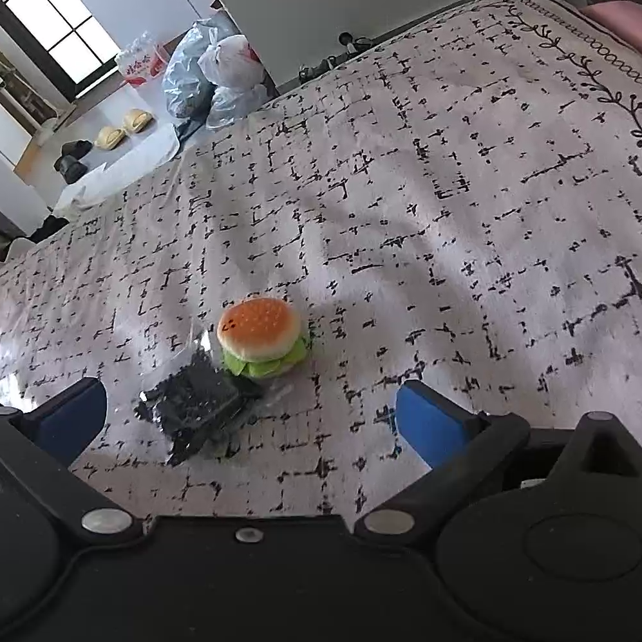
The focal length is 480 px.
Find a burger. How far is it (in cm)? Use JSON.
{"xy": [262, 338], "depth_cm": 26.8}
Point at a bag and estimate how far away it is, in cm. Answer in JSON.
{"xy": [230, 65], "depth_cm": 138.0}
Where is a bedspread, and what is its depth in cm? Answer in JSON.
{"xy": [498, 210], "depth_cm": 25.7}
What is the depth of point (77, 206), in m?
1.796
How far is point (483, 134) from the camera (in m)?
0.295
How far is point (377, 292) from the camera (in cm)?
27.8
